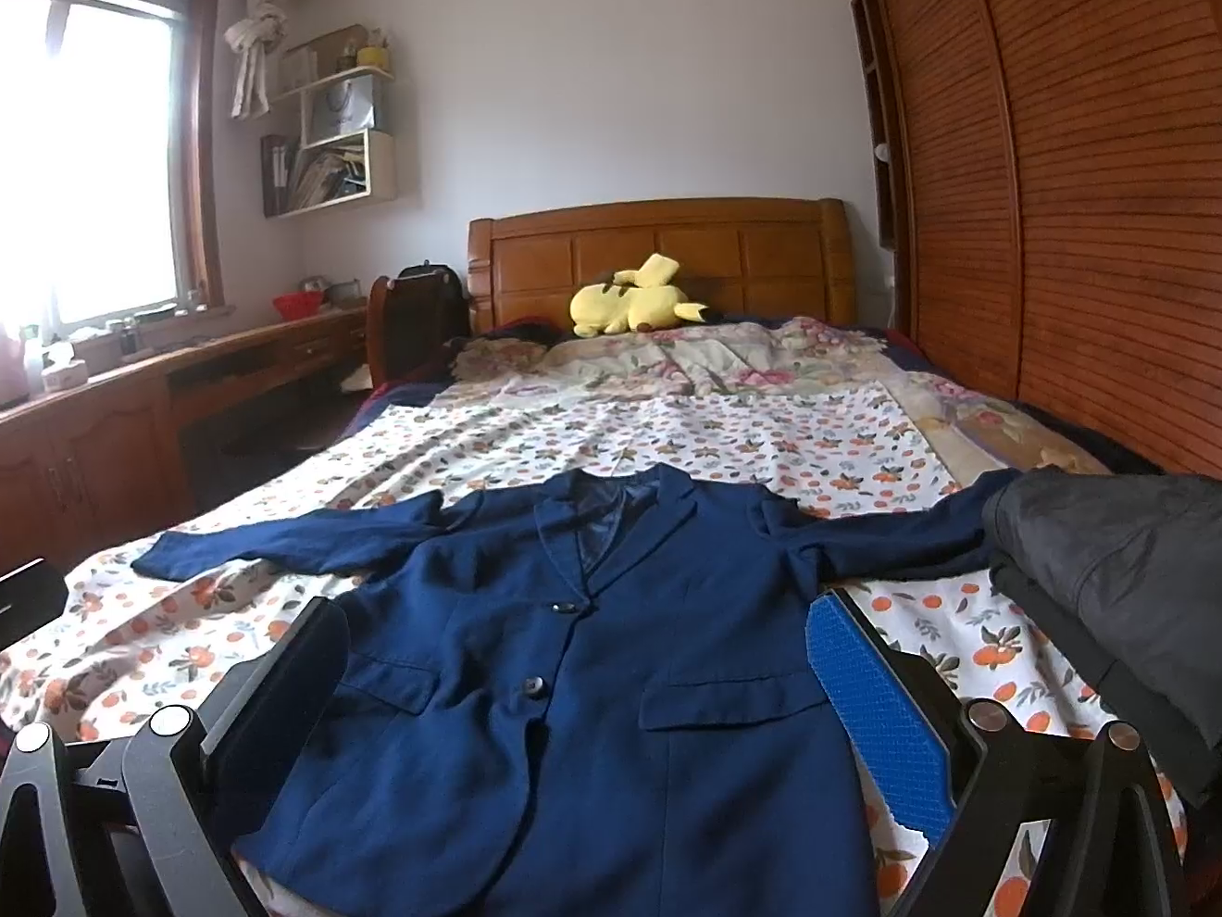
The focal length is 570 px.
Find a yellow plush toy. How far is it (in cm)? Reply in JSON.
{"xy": [638, 298], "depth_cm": 191.9}
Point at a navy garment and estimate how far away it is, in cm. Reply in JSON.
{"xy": [577, 754], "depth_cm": 33.4}
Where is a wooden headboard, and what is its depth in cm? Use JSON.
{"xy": [762, 257], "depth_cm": 198.2}
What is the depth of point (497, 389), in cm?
158.4
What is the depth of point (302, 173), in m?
2.05
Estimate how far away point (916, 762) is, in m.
0.06
